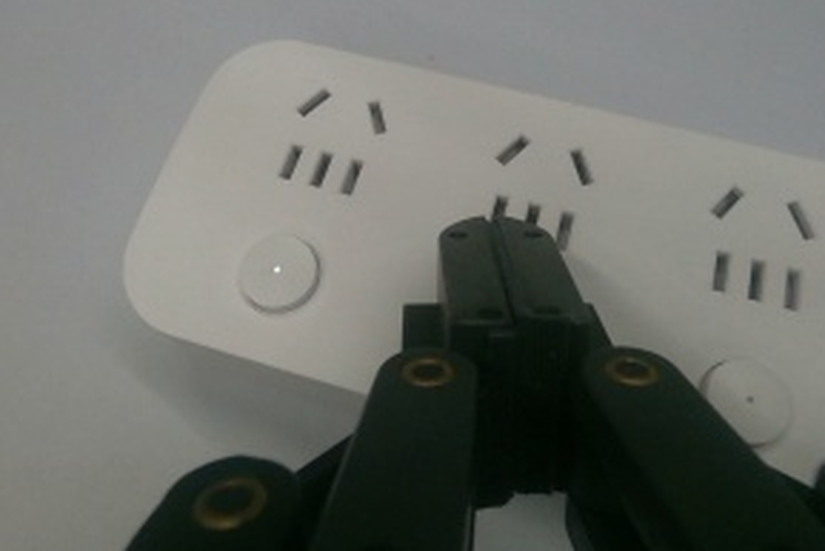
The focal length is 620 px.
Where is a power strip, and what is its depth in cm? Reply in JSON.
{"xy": [820, 281], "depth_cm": 11.1}
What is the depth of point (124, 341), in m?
0.140
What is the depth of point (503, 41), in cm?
17.0
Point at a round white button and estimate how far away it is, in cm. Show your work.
Location: (281, 269)
Edges: (241, 274), (318, 274)
Size in the image = 318 − 241 = 77 px
Actual size ≈ 1.4 cm
Distance = focal length × actual size ÷ size in the image = 620 × 1.4 ÷ 77 = 11.3 cm
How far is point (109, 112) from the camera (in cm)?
16.4
